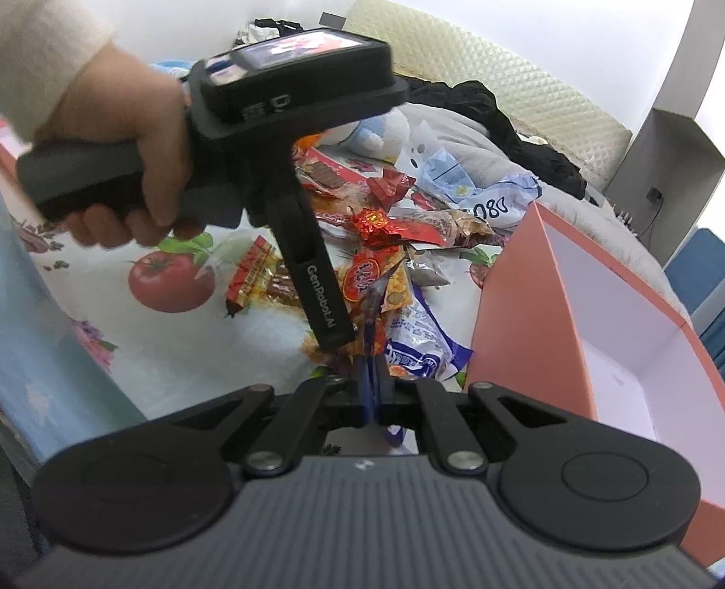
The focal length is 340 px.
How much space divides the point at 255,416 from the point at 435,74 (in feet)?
6.473

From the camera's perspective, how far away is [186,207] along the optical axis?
0.143 metres

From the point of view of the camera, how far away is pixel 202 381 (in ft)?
0.590

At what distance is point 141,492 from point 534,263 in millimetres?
264

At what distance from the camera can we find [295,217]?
0.138 metres

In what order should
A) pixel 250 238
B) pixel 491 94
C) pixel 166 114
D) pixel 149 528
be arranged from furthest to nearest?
pixel 491 94
pixel 250 238
pixel 166 114
pixel 149 528

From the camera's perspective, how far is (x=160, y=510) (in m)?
0.039

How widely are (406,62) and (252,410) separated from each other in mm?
1995

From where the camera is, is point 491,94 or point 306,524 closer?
point 306,524

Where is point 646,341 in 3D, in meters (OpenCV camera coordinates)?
(0.393, 0.069, 0.348)

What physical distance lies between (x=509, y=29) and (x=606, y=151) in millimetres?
899

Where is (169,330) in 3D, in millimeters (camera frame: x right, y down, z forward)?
(-124, 24, 194)

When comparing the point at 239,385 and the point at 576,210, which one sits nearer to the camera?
the point at 239,385

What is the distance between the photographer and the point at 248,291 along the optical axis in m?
0.240

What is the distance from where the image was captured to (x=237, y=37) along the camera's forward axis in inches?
55.64

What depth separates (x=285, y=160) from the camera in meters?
0.127

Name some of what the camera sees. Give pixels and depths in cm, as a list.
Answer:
- flowered bed cover (176,345): 18.9 cm

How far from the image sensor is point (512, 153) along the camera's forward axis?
0.766m
